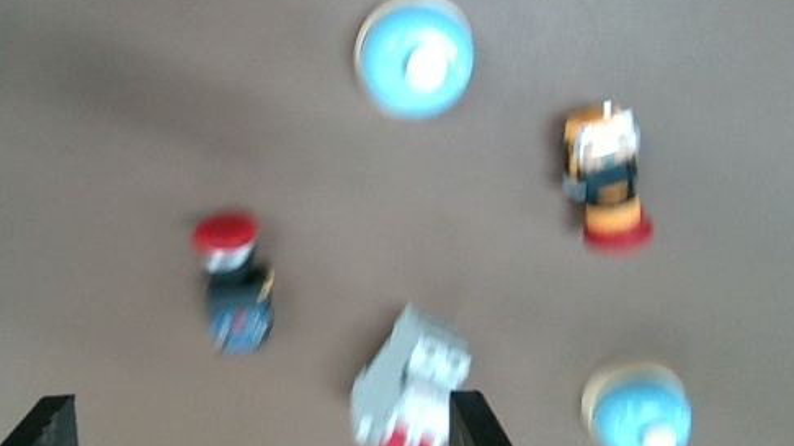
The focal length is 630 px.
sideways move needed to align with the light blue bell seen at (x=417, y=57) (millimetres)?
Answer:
68 right
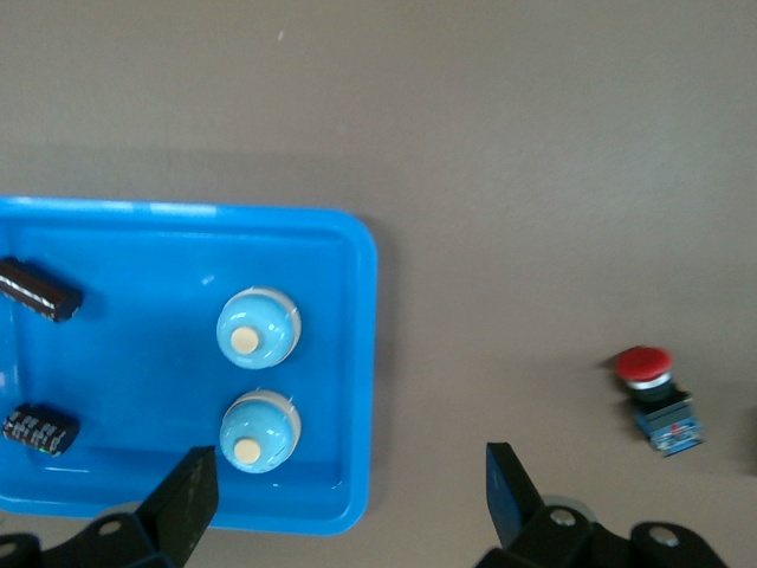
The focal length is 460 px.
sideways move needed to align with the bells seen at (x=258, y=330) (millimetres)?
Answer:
78 left
